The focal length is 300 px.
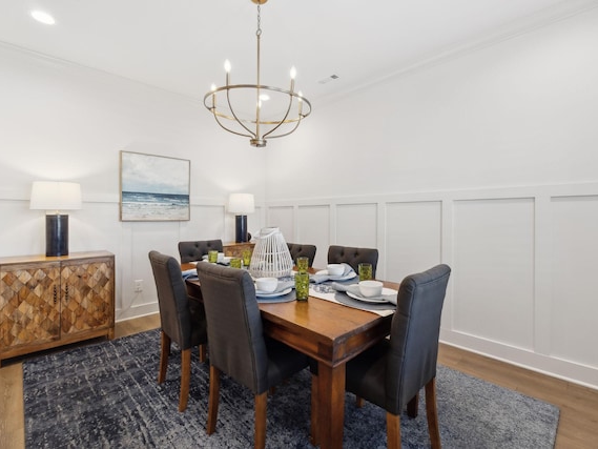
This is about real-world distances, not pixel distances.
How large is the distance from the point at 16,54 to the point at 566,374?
538cm

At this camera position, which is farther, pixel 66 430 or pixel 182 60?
pixel 182 60

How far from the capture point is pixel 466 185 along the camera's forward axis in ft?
9.09

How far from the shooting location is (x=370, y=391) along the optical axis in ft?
4.49

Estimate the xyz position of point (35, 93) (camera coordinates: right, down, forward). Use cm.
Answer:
(-253, -126, 291)

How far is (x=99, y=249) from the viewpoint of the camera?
3282mm

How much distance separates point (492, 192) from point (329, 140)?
2.01 metres

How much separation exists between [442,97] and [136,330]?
3874mm

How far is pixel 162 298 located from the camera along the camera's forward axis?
2042 mm

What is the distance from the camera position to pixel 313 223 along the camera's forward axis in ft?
13.5

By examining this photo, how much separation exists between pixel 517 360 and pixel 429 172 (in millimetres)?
1773

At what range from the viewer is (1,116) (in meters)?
2.75

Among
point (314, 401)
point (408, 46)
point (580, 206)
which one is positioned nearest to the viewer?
point (314, 401)

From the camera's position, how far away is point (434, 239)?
2969 mm

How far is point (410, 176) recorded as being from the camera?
3.15 metres

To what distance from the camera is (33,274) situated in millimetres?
2520

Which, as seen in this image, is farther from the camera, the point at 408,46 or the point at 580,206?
the point at 408,46

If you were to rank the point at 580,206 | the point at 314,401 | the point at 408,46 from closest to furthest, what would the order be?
the point at 314,401, the point at 580,206, the point at 408,46

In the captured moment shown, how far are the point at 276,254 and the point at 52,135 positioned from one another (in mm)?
2703

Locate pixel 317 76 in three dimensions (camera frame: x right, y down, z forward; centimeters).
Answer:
(21, -164, 336)

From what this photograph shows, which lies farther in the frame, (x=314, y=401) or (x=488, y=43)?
(x=488, y=43)

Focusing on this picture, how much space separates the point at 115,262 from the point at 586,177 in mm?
4170

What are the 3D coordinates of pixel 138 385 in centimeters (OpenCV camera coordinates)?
(-113, 113, 214)
